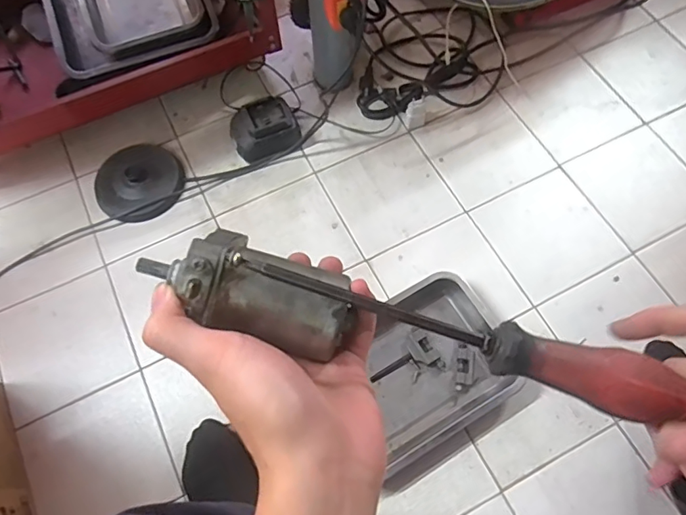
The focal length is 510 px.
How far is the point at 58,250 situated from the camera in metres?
0.87

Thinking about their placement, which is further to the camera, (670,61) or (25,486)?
(670,61)

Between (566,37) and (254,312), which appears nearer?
(254,312)

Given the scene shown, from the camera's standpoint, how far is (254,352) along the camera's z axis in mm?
228

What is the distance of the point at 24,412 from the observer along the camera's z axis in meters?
0.76

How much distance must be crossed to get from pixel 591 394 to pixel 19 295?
34.83 inches

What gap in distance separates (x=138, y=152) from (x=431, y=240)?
545 millimetres

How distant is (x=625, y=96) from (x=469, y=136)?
31.8 cm

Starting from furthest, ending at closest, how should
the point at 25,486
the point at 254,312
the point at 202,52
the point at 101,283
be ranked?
the point at 202,52
the point at 101,283
the point at 25,486
the point at 254,312

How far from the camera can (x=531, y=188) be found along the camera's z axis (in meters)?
0.89

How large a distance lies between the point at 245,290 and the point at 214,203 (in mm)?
670

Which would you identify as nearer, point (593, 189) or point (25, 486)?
point (25, 486)

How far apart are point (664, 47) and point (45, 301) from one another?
4.066ft

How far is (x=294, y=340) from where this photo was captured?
273mm

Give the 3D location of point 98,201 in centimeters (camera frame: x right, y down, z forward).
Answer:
(-43.0, -9.8, 89.2)

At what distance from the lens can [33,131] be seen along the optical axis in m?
0.93

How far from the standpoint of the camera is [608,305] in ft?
2.65

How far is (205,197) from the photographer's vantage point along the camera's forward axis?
905 mm

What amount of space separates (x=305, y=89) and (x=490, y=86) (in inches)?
14.17

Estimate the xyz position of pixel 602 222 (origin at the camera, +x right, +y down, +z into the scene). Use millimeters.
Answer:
(440, -60, 862)

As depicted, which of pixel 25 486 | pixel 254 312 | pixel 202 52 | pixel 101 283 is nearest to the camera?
pixel 254 312

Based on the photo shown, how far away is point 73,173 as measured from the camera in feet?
3.02

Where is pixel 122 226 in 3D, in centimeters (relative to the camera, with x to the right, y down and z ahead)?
(-38.3, -5.3, 88.1)
